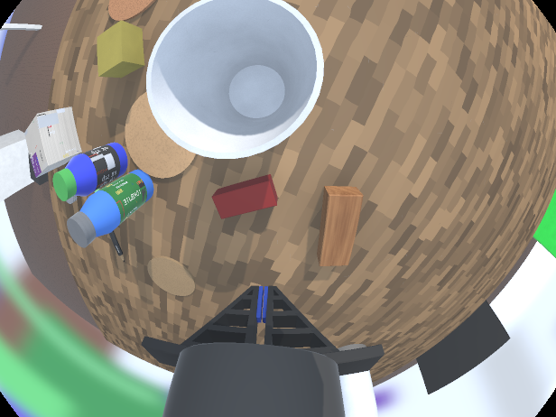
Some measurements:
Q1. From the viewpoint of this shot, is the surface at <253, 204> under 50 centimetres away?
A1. Yes

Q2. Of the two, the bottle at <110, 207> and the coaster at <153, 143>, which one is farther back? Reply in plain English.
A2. That's the coaster.

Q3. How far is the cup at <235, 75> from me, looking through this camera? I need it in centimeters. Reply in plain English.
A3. 16.0 centimetres, roughly.

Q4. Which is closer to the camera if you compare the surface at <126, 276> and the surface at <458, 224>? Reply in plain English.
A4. The surface at <458, 224> is closer.

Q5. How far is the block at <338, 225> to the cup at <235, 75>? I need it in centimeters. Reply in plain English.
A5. Around 17.9 centimetres, point to point.

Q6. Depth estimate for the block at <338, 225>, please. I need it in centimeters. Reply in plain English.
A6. Around 20.4 centimetres.

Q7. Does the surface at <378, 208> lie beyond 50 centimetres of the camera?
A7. No

